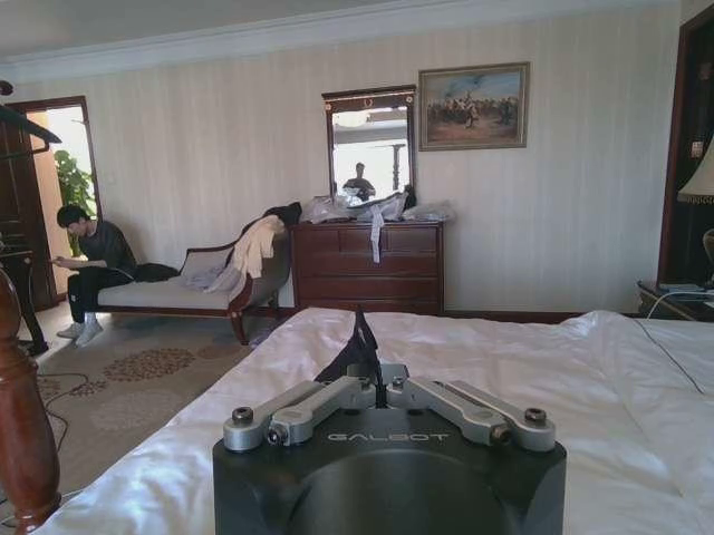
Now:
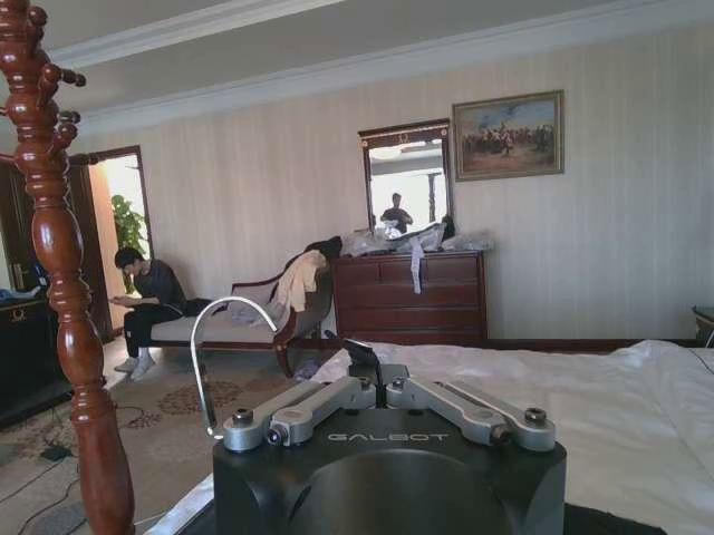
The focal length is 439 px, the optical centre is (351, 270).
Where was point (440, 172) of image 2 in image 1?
[404, 143]
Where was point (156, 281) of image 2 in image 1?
[104, 243]
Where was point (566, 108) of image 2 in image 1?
[531, 81]
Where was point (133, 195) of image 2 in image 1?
[79, 151]
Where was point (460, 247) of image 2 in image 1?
[420, 218]
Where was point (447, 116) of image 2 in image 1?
[414, 82]
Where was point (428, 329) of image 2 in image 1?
[386, 299]
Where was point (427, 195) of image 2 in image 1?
[392, 167]
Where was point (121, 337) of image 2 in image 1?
[65, 302]
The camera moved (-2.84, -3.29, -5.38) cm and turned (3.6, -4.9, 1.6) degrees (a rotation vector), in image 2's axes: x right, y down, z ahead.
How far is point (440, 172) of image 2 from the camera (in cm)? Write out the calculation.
Match in image 1: (404, 143)
Lens distortion: small
Without the rotation = (404, 143) rotated by (-3.6, 4.9, -1.6) degrees = (438, 169)
Disparity in y = 169 - 172 = -3 px, too small to triangulate
Estimated depth ≈ 355.6 cm
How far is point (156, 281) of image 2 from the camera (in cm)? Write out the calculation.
Match in image 1: (104, 243)
Lens distortion: small
Without the rotation = (104, 243) rotated by (-3.6, 4.9, -1.6) degrees = (151, 277)
Disparity in x = 151 - 156 = -5 px, too small to triangulate
Estimated depth ≈ 389.0 cm
